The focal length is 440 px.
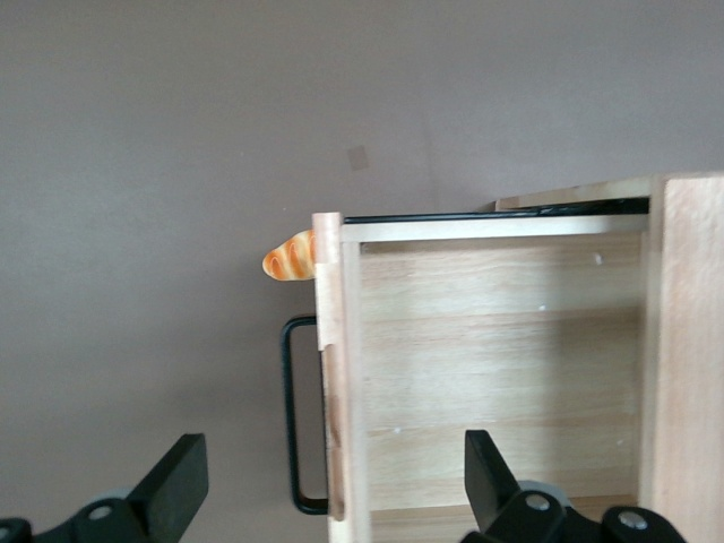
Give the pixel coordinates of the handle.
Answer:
(290, 417)

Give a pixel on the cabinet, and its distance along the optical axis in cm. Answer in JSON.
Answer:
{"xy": [686, 338], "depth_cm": 28.5}

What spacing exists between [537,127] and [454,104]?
0.118m

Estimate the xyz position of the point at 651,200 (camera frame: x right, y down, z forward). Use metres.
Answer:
(0.188, -0.051, 0.287)

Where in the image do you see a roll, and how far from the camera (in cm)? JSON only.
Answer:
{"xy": [292, 255], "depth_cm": 55.9}

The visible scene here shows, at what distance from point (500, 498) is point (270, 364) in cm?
53.3

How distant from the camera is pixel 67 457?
2.023 ft

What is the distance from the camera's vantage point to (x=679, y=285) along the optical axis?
0.281m

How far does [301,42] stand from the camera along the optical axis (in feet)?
1.844

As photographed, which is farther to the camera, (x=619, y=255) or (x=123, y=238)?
(x=123, y=238)

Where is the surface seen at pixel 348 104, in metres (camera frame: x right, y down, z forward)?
(-0.022, -0.228, 0.575)

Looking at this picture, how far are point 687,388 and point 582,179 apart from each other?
0.383m

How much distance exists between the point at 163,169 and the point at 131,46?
0.155 meters

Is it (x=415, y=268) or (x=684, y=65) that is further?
(x=684, y=65)

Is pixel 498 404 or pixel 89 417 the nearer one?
pixel 498 404

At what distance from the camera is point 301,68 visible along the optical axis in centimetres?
56.6

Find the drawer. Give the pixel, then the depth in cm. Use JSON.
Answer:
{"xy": [499, 338], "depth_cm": 40.4}

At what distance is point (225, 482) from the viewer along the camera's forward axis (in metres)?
0.631

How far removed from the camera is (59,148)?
0.566 m

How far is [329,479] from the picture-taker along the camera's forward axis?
32.1cm

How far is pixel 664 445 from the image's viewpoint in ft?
0.963
